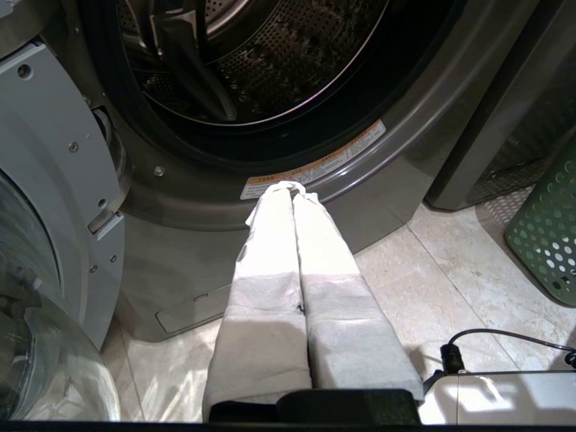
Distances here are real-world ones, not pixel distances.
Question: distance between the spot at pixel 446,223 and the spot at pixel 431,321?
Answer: Roughly 10.2 in.

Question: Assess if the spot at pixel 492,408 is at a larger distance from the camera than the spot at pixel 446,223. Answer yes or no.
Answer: no

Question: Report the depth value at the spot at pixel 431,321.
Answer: Depth: 32.9 in.

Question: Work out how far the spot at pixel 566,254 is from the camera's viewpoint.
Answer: It's roughly 31.4 in from the lens.

